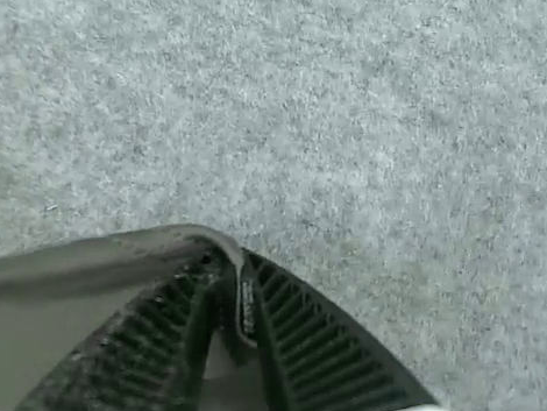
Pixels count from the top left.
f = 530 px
- the spot at pixel (9, 14) camera distance: 7.5 inches.
- the spot at pixel (376, 9) camera distance: 8.7 inches.
- the spot at pixel (433, 148) camera distance: 8.3 inches.
- the spot at pixel (215, 91) camera distance: 7.8 inches.
- the olive shirt near (33, 298) camera distance: 6.4 inches.
